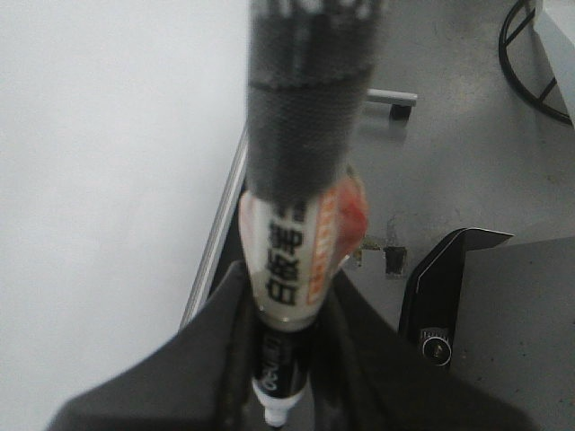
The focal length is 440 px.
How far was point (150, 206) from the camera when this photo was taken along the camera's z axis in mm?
360

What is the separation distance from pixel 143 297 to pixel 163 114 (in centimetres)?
15.1

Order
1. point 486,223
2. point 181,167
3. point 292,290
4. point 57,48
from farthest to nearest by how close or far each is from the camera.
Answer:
point 486,223 → point 181,167 → point 57,48 → point 292,290

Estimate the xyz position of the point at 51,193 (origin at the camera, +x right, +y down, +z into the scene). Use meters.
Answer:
(-0.165, -0.002, 0.310)

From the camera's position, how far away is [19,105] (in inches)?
11.66

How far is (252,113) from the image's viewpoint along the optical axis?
69 millimetres

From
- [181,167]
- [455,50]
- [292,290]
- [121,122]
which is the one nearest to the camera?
[292,290]

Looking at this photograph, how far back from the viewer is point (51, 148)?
1.017 ft

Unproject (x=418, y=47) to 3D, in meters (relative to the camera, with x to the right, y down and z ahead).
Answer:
(0.401, -0.458, 1.366)

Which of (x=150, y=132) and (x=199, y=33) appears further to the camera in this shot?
(x=199, y=33)

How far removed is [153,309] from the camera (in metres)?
0.359

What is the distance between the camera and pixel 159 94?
0.366 metres

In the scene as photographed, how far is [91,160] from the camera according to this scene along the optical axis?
328 mm

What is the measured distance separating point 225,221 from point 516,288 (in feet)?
1.507

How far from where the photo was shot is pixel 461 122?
1238mm

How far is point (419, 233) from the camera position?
1124 millimetres

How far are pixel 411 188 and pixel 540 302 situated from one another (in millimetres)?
638

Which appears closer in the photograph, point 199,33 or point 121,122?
point 121,122

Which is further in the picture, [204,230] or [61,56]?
[204,230]

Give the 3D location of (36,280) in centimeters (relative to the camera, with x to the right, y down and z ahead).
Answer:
(-17.2, 5.8, 30.3)

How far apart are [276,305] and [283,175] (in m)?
0.033

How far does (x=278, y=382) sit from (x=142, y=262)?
272 mm

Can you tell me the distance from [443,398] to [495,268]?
0.735 metres
